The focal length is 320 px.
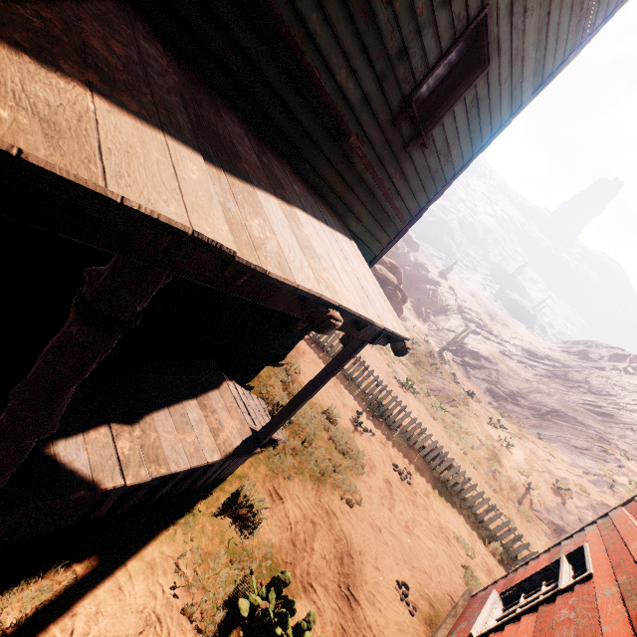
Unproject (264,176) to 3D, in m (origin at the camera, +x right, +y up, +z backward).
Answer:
(-0.43, 1.13, -2.53)

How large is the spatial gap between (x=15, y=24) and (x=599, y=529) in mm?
7307

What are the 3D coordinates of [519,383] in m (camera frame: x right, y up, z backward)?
(25.82, -8.39, -41.00)

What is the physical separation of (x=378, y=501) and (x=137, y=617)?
585 centimetres

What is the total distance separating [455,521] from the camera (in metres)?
9.45

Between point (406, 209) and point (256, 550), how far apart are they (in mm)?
6052

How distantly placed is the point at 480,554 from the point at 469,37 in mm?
11616

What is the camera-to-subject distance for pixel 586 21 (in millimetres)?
5027

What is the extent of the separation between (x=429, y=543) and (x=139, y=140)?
9361mm

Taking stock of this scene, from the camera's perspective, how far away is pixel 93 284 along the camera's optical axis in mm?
1792

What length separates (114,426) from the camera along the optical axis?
342 cm

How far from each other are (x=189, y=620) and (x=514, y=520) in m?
15.0

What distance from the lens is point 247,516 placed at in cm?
472

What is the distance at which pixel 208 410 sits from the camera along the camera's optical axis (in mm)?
4598

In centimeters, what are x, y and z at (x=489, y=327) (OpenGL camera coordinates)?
(2988, -166, -5575)

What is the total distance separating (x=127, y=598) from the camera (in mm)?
3189

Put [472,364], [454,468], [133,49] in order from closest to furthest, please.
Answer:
[133,49] < [454,468] < [472,364]

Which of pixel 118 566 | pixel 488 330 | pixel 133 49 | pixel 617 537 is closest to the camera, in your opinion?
pixel 133 49

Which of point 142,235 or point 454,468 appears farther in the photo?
point 454,468

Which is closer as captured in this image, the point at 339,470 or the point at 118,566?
the point at 118,566

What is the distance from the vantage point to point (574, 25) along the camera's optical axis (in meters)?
4.96

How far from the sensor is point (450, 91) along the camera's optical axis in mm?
4727

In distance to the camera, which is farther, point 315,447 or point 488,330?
point 488,330
